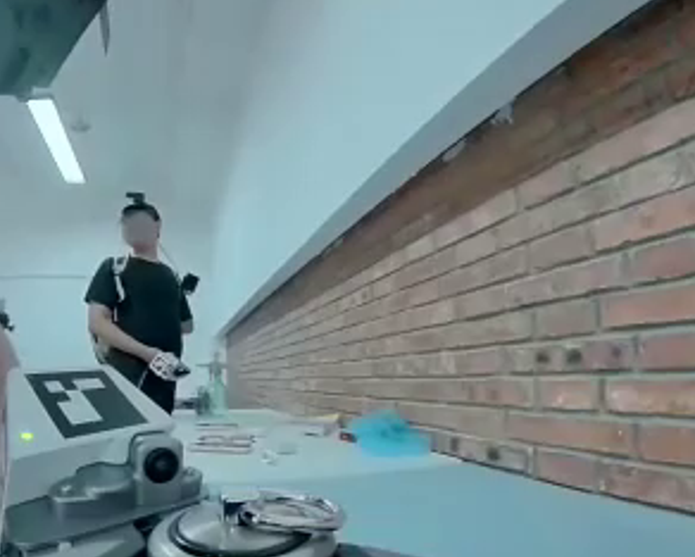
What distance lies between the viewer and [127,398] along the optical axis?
0.172 m

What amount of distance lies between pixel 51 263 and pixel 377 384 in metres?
3.729

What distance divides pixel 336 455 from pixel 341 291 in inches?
24.89

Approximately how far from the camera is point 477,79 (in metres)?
0.603

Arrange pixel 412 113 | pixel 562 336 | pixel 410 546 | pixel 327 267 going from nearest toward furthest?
1. pixel 410 546
2. pixel 562 336
3. pixel 412 113
4. pixel 327 267

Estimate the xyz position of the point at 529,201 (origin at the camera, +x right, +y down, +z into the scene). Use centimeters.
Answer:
(31.7, -14.2, 65.2)

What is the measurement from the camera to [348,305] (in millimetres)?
1229

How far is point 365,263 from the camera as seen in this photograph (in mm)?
1150

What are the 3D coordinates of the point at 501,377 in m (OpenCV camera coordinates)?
(0.291, 0.169, 0.663)

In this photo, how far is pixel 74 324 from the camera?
3.001m

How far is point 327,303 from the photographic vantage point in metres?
1.389

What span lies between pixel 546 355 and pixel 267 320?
1.757m

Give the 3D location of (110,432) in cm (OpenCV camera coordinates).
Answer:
(-11.4, 7.1, 13.8)

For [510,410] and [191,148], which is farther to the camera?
[191,148]

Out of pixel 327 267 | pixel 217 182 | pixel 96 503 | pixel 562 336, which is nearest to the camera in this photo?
pixel 96 503

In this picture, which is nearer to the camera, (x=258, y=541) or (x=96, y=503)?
(x=258, y=541)

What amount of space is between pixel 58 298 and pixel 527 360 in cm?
399.8

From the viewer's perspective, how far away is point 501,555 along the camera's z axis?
30.6 centimetres

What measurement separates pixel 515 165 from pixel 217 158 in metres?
3.173

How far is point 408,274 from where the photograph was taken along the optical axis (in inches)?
37.69

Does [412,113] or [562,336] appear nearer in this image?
[562,336]

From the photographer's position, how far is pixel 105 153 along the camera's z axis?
2938 mm

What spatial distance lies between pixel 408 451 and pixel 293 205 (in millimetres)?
974
